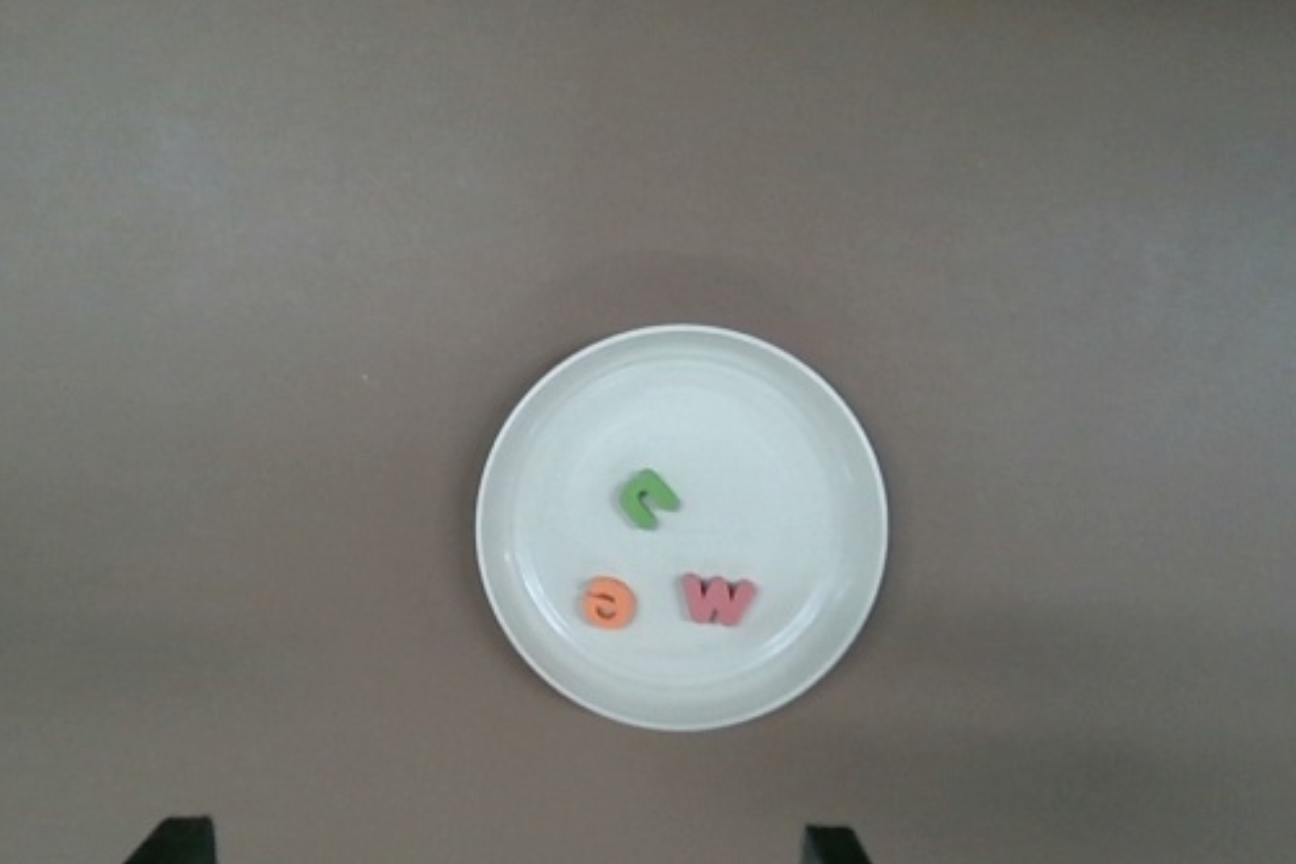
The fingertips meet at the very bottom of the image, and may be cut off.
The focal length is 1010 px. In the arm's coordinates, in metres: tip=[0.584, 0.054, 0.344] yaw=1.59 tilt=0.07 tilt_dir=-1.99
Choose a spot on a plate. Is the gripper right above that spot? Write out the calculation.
Plate: at (769, 503)
Where the gripper would land: (597, 542)
Gap right in the image ≈ 0.085 m
Gap up in the image ≈ 0.019 m
Image right, in the arm's axes = (cos(yaw), sin(yaw)) = (cos(1.59), sin(1.59)) = (-0.019, 1.000)
Image up, in the arm's axes = (-sin(yaw), cos(yaw)) = (-1.000, -0.019)
Move = gap right × image right + gap up × image up = 0.085 × (-0.019, 1.000) + 0.019 × (-1.000, -0.019) = (-0.021, 0.085) m
Target = tip + move = (0.584, 0.054) + (-0.021, 0.085) = (0.563, 0.139) m
Length of the move = √((-0.021)² + 0.085²) = 0.088 m
Lined up (within 0.02 m)? 0.088 ≥ 0.02, so no
